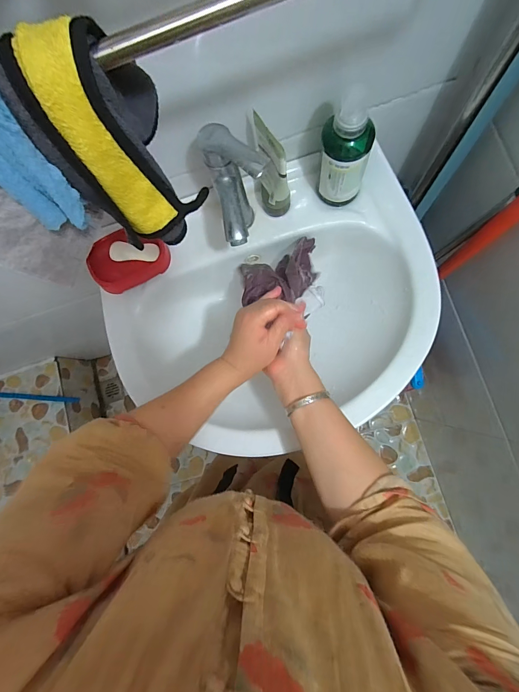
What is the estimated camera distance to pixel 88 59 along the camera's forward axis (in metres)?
0.20

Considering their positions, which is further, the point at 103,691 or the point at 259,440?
the point at 259,440

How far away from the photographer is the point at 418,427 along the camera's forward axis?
4.243 ft

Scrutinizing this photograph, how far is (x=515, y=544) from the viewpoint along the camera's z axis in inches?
39.88

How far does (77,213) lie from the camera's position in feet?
0.92

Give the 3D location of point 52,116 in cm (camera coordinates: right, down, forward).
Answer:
(-13.4, -14.9, 21.5)

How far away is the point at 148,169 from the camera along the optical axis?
10.69 inches

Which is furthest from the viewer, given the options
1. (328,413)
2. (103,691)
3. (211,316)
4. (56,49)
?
(211,316)

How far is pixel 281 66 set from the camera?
0.45m

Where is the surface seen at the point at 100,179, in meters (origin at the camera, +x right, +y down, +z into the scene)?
(-0.124, -0.130, 0.259)

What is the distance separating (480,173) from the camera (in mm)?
569

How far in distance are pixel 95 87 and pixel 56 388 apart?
1.28 metres

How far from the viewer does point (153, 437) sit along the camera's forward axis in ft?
1.19

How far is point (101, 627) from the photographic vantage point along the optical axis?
185 millimetres

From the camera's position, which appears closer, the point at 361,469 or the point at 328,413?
the point at 361,469

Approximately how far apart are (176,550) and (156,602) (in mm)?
47

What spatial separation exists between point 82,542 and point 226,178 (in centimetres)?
43.6

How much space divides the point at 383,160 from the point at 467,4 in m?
0.19

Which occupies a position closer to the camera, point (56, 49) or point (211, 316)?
point (56, 49)

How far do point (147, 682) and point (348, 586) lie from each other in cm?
14.0

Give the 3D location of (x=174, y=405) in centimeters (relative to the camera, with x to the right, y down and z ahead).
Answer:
(-10.2, 7.1, 40.0)

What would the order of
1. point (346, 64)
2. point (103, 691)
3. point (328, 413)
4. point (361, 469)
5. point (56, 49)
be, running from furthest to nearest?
1. point (346, 64)
2. point (328, 413)
3. point (361, 469)
4. point (56, 49)
5. point (103, 691)

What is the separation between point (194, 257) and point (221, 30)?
0.32 meters
